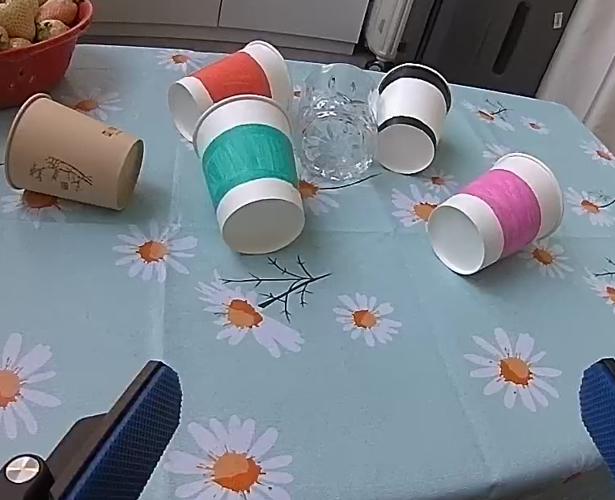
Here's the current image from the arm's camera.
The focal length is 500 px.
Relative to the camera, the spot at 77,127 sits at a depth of 30.7 centimeters.
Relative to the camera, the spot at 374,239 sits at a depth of 37.0 centimeters.
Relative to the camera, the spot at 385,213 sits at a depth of 39.5 centimeters.
